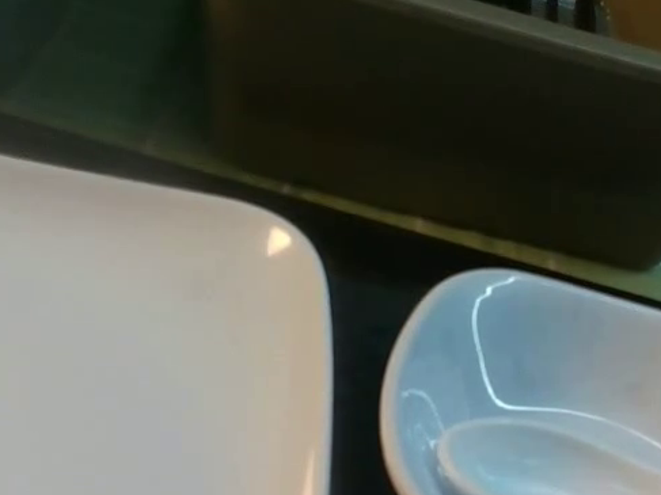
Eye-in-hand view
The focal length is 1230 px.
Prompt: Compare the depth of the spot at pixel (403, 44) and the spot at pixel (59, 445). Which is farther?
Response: The spot at pixel (403, 44), by depth.

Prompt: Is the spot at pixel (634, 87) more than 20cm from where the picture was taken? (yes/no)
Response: yes

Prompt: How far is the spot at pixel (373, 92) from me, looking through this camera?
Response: 36.6cm or so.

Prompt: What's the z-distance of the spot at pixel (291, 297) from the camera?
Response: Estimated at 33.2cm.

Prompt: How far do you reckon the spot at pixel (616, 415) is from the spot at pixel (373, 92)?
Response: Best guess: 12.0cm.

